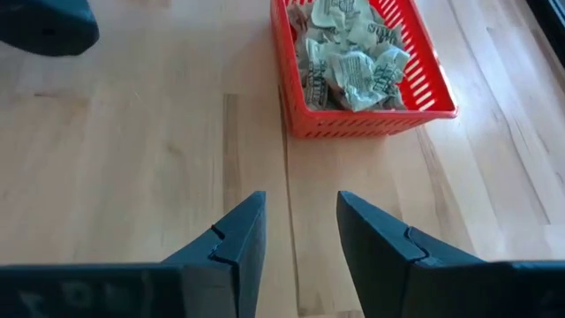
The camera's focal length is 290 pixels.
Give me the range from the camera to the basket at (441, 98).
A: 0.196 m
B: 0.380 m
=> A
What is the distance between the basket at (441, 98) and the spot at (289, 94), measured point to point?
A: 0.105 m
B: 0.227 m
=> A
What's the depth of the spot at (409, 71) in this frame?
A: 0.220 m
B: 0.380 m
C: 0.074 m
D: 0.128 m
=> A
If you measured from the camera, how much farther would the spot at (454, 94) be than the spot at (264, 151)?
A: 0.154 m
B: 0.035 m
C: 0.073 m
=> C
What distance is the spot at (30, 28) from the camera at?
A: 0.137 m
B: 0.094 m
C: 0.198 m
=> A
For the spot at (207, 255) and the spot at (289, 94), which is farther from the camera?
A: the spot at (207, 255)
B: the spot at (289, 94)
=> B
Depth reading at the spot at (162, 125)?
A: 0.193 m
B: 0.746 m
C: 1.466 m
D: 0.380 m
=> A
